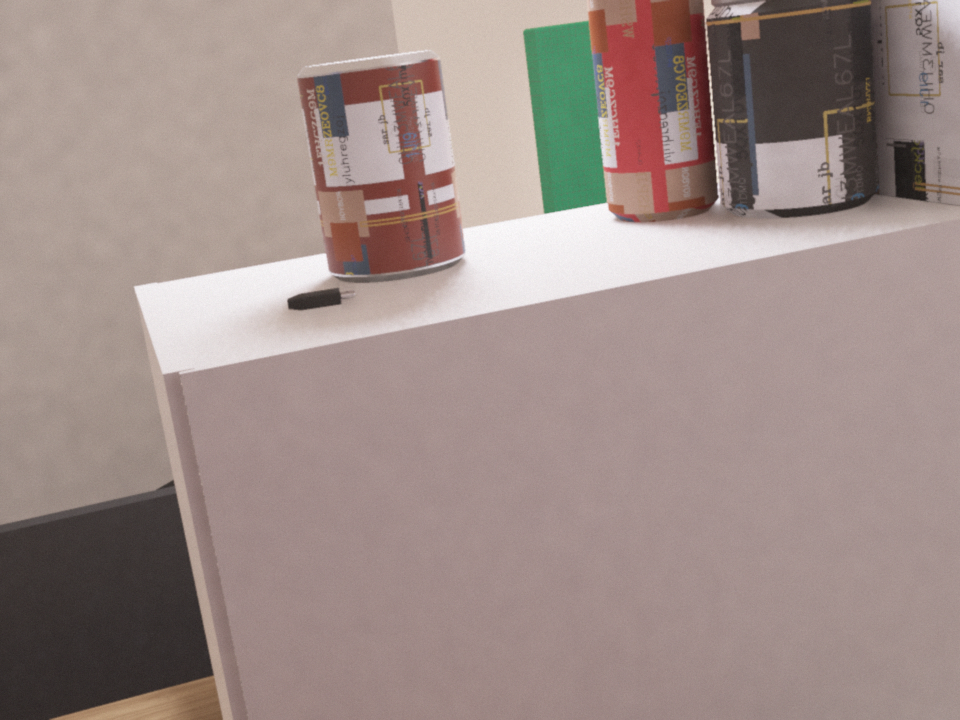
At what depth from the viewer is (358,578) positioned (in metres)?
0.527

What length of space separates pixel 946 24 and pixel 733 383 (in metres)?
0.211

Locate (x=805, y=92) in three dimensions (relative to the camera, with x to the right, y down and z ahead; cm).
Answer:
(16.7, -13.7, 62.3)

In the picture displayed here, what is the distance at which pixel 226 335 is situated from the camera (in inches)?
21.39

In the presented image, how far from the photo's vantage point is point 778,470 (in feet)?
1.914

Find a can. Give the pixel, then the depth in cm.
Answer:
(383, 166), 60.0 cm

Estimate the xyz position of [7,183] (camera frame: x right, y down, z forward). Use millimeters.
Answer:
(-1424, -532, 3667)

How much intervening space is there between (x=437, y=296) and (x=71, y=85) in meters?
3.670

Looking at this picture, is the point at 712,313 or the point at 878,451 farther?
the point at 878,451

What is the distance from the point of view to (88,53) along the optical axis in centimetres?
396.2

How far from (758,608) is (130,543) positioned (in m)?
0.604

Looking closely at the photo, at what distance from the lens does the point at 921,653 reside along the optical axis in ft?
2.084

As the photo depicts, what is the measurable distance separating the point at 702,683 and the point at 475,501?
15.8 cm

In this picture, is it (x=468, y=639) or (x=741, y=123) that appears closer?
(x=468, y=639)

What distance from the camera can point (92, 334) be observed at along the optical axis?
3.979 m

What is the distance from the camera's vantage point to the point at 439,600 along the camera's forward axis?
541mm

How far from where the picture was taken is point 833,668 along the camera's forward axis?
0.619 meters

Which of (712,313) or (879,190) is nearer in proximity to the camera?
(712,313)
